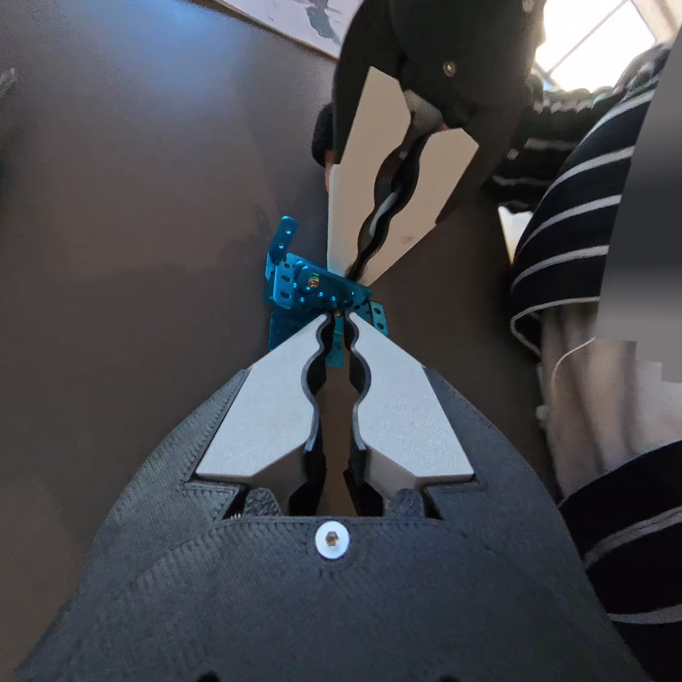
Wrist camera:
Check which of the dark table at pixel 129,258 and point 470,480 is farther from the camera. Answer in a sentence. Of the two, the dark table at pixel 129,258 and point 470,480, the farther is the dark table at pixel 129,258.
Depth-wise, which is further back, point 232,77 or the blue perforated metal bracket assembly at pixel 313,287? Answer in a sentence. Of point 232,77 and the blue perforated metal bracket assembly at pixel 313,287, the one farther from the camera is point 232,77.
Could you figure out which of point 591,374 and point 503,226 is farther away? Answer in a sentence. When point 591,374 and point 503,226 are compared by camera distance, the farther is point 503,226.
